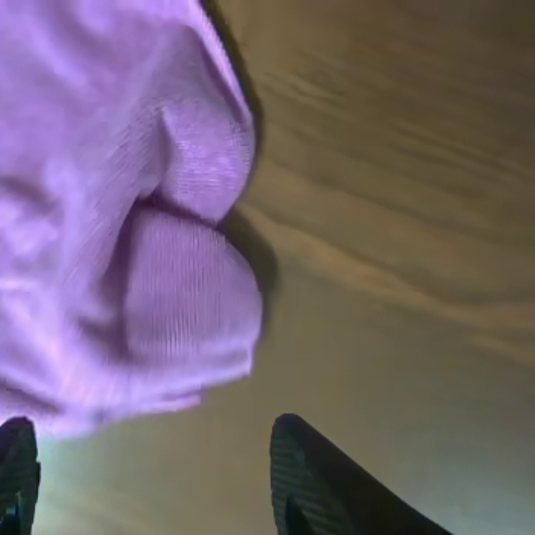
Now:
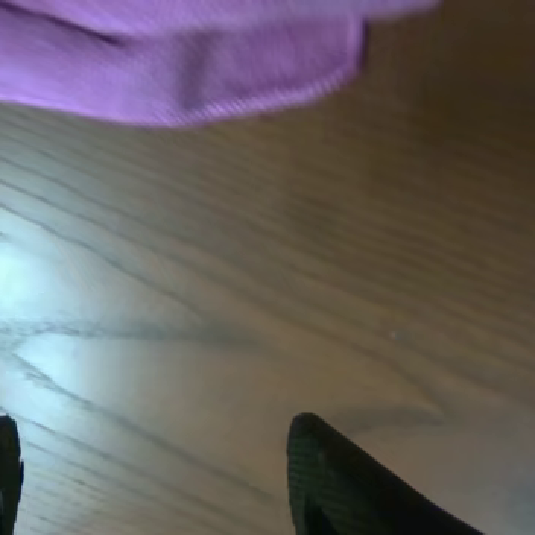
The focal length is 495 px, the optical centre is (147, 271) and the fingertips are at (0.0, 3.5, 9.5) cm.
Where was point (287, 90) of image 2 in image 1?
[169, 401]
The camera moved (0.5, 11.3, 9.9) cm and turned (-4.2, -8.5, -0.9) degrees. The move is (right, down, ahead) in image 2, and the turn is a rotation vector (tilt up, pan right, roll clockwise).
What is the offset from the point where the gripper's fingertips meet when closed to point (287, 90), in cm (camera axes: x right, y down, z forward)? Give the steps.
Match in image 1: (169, 401)
Lens distortion: small
Without the rotation = (169, 401) rotated by (4.2, 8.5, 0.9) degrees = (241, 366)
Disparity in y = 366 - 90 = 276 px
Pixels from centre = 366 - 271 = 95 px
Depth = (focal length × move down - pixels from centre × move ahead) / disparity = (495 × 11.3 - 95 × 9.9) / 276 = (5593.5 - 940.5) / 276 = 4653 / 276 = 16.9 cm
Right of the camera = (x - centre x) × depth / focal length = (287 - 147) × 16.9 / 495 = 4.8 cm
Down from the camera = (y - centre y) × depth / focal length = (90 - 271) × 16.9 / 495 = -6.2 cm
Offset = (right, down, depth) - fingertips = (4.8, -6.2, 16.9) - (0.0, 3.5, 9.5) = (4.8, -9.7, 7.4) cm
Is that point where the fingertips would close? no
